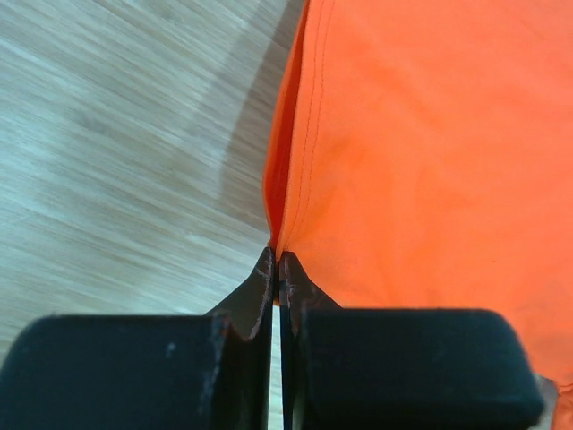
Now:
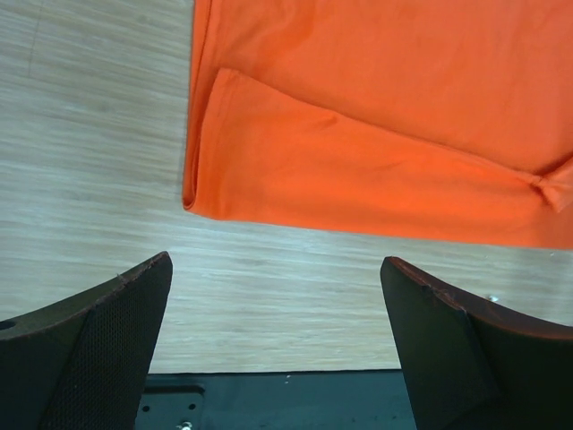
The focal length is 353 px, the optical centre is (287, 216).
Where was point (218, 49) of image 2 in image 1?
out of view
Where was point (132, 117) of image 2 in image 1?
[200, 40]
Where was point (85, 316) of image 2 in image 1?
on the gripper
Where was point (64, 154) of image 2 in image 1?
[89, 56]
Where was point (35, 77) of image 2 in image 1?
out of view
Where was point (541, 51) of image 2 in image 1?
out of view
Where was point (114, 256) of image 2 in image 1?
[109, 224]
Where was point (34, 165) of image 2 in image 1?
[40, 56]
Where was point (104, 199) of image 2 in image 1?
[123, 138]
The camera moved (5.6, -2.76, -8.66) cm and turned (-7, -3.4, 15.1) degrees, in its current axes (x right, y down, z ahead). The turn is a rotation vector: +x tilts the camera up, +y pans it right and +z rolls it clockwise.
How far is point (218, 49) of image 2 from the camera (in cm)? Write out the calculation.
Same point in image 1: out of view, so can't triangulate
Depth ≈ 27.4 cm
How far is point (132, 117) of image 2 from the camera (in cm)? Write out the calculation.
Same point in image 1: (200, 40)
Lens distortion: small
Without the rotation = (200, 40) rotated by (7, 3.4, -15.1) degrees = (166, 15)
Parallax in y = 15 - 117 = -102 px
Pixels from centre = 15 - 216 = -201 px
Depth = (focal length · move down - pixels from centre · move ahead) / parallax = (353 · (-2.76) - (-201) · (-8.66)) / (-102) = (-974.28 - 1740.66) / (-102) = -2714.94 / (-102) = 26.6 cm
